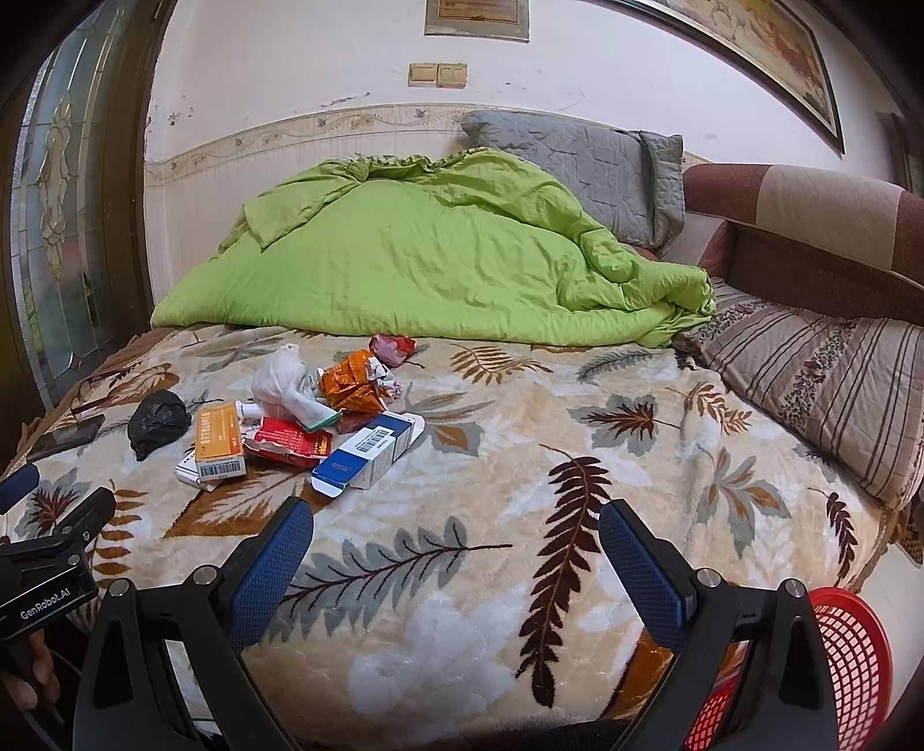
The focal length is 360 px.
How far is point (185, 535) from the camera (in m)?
0.207
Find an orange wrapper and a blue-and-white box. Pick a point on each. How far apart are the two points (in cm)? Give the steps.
Orange wrapper: pixel (345, 384), depth: about 33.7 cm
Blue-and-white box: pixel (354, 465), depth: about 26.4 cm
Difference across the image: about 7.2 cm
Depth difference = 33.7 - 26.4 = 7.3 cm
Distance = sqrt(difference across the image^2 + depth difference^2) = sqrt(7.2^2 + 7.3^2) = 10.3 cm
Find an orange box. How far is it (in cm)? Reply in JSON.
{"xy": [219, 449], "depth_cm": 25.3}
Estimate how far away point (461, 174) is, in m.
0.766
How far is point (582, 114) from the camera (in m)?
0.774
